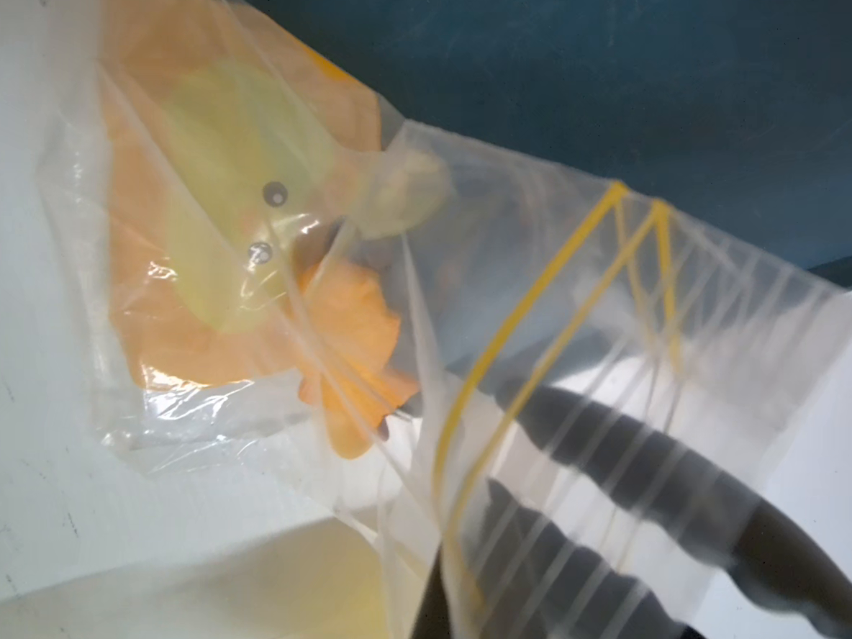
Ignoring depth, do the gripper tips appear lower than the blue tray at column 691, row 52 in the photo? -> Yes.
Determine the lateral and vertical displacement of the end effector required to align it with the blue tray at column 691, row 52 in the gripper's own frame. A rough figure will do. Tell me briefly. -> The gripper should go 0.08 m right and 0.07 m up.
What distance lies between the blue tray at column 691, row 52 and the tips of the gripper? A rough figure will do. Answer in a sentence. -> The gap between the jaw tips and the blue tray at column 691, row 52 is about 0.17 m.
